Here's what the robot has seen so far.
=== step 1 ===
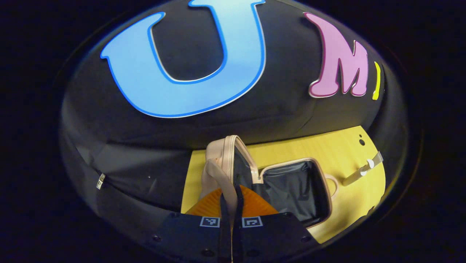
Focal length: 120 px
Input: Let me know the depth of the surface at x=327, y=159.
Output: 0.413 meters.
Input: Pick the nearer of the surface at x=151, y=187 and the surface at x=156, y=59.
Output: The surface at x=156, y=59.
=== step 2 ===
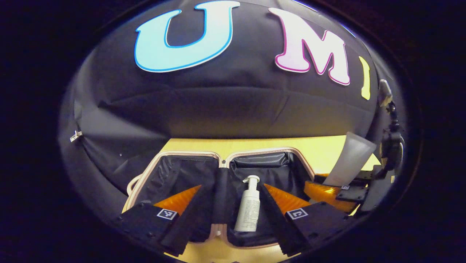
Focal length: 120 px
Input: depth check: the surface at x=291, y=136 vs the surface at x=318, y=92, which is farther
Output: The surface at x=291, y=136.
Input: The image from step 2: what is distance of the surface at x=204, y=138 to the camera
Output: 0.496 meters.
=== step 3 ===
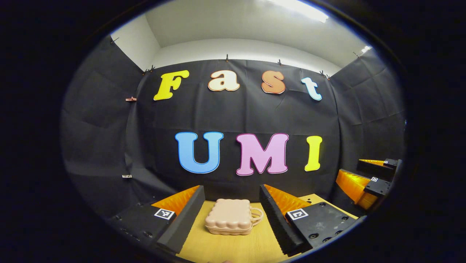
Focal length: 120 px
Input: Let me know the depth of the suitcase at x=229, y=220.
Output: 0.382 meters.
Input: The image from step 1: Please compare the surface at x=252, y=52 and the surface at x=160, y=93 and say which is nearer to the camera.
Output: The surface at x=252, y=52.
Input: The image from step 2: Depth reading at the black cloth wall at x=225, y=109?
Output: 0.362 meters.
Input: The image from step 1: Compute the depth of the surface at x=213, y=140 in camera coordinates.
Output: 0.397 meters.
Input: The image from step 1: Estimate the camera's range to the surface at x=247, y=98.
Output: 0.231 meters.
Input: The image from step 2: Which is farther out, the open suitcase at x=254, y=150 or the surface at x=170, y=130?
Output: The surface at x=170, y=130.
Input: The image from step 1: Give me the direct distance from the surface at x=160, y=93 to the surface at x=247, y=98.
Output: 0.172 meters.
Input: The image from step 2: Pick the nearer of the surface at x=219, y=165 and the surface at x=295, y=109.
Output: The surface at x=219, y=165.
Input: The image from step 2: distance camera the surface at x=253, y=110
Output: 0.370 meters.
